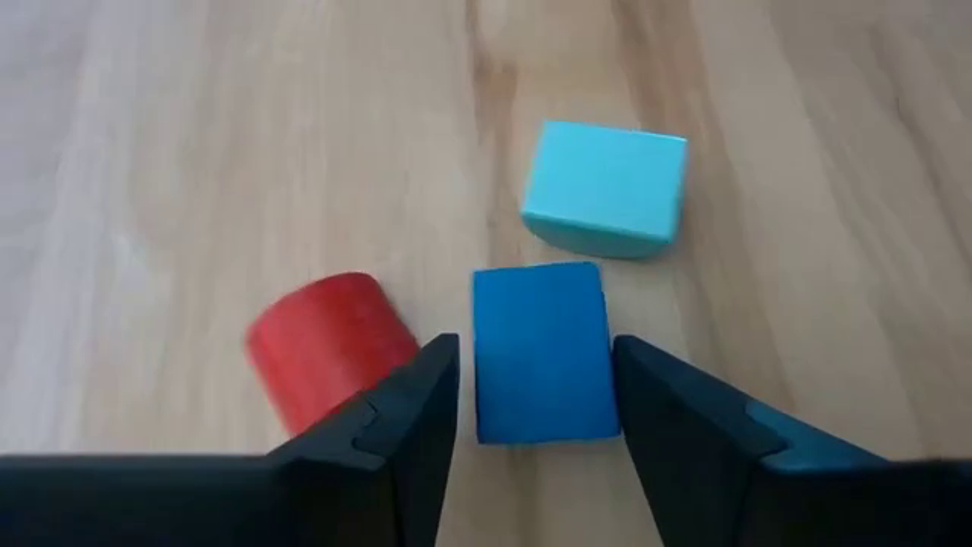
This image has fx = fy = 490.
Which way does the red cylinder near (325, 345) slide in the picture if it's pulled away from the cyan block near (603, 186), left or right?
left
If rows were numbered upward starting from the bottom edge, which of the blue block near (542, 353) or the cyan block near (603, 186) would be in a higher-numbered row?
the cyan block
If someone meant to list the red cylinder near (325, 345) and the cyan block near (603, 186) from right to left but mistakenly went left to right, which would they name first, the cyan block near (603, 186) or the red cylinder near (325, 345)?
the red cylinder
